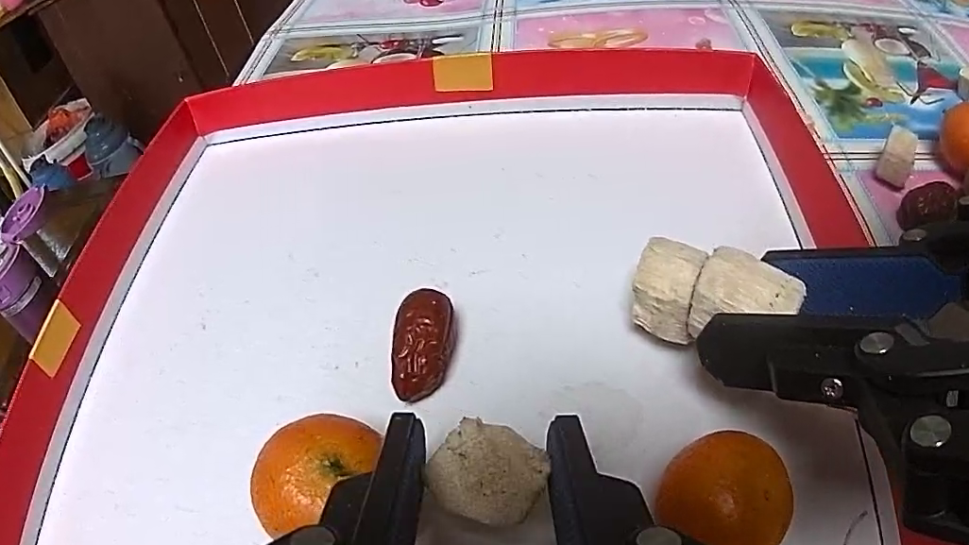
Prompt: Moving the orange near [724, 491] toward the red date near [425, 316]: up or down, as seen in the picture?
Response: up

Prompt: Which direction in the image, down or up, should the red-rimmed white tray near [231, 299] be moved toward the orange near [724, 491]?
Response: down

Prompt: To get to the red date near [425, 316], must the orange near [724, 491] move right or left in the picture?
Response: left

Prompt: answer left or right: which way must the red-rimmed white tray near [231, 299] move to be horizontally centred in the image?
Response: right

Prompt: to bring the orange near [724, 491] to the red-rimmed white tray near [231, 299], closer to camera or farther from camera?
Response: farther

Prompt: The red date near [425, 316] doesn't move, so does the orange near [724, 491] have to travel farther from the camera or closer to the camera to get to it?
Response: farther

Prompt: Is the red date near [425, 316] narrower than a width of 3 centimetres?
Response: yes

